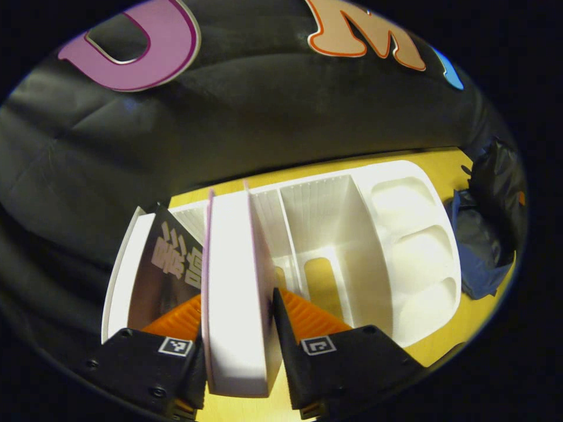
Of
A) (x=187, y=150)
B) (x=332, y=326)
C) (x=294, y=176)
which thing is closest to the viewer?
(x=332, y=326)

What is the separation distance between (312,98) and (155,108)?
0.887 ft

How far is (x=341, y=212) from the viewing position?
10.28 inches

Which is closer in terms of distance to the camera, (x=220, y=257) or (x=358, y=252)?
(x=220, y=257)

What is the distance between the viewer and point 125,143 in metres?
0.249

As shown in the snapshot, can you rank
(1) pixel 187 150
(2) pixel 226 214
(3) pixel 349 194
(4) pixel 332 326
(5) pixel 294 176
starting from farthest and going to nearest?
(5) pixel 294 176 > (1) pixel 187 150 > (3) pixel 349 194 > (2) pixel 226 214 > (4) pixel 332 326

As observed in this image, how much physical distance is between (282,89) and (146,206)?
45.7 centimetres

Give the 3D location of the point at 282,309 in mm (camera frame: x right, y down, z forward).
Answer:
(4, 74, 109)

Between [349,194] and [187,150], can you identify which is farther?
[187,150]

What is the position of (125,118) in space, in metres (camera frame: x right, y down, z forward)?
(-0.265, -0.195, 0.206)

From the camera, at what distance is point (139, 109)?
20.6 cm

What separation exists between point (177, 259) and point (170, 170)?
0.981ft

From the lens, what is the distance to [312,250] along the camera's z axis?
1.110ft

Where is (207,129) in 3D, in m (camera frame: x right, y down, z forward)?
(-0.126, -0.168, 0.289)

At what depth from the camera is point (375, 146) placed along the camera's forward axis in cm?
38.8

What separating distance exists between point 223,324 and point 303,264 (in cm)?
26.0

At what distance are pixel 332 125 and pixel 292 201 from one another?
0.734 feet

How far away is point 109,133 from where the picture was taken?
0.703 ft

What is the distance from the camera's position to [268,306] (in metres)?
0.117

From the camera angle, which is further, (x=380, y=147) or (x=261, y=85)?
(x=380, y=147)

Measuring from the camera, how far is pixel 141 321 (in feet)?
0.256

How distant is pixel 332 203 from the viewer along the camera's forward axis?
242 mm

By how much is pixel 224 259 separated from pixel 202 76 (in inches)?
11.50
